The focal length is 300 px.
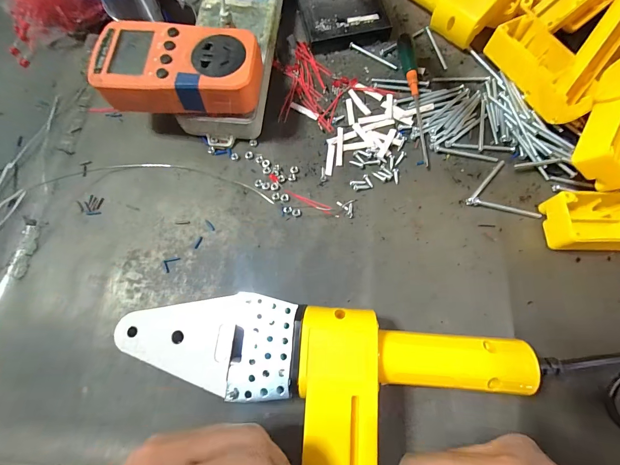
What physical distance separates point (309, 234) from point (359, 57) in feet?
0.657

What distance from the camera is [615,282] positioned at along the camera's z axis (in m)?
0.250

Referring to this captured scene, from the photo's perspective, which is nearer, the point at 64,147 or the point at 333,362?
the point at 333,362

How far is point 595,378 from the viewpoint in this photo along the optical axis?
0.736 feet

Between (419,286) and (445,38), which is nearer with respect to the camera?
(419,286)

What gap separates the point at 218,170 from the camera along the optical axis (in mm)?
277

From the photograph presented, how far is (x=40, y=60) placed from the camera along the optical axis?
0.318 meters

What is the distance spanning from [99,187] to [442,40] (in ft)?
1.215

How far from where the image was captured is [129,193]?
10.78 inches

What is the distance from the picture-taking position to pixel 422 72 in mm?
311

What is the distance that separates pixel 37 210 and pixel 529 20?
1.601 feet

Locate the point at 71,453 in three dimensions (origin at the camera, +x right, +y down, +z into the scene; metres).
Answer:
(-0.166, 0.155, 0.213)

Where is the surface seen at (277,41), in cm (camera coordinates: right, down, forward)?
(-3.4, -20.1, 32.1)

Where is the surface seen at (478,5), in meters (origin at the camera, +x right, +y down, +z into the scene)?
(0.160, -0.215, 0.289)

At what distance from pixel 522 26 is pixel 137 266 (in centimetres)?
42.4

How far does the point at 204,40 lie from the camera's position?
0.240 m

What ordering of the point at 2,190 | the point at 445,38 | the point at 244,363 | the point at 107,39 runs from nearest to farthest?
the point at 244,363 → the point at 107,39 → the point at 2,190 → the point at 445,38

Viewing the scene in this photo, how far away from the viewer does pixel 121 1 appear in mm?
294

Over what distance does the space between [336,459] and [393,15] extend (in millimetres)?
412

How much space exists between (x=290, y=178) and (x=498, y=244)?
187 mm

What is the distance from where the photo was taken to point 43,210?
26.7 centimetres

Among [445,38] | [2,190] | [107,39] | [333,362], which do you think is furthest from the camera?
[445,38]
